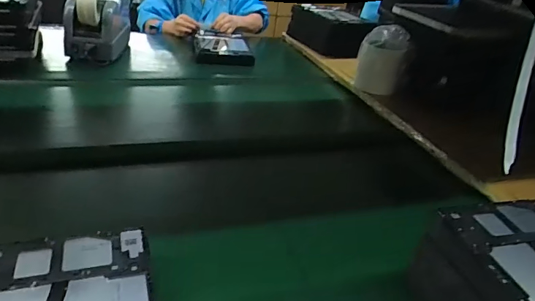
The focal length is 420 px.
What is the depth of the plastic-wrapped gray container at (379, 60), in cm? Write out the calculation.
Endpoints: (393, 24), (369, 93)
Physical size ≈ 15.7 cm
Size in pixels = sqrt((393 - 369)^2 + (93 - 24)^2) = 73 px
Depth = focal length * physical size / size in pixels = 420 * 15.7 / 73 = 90.3 cm
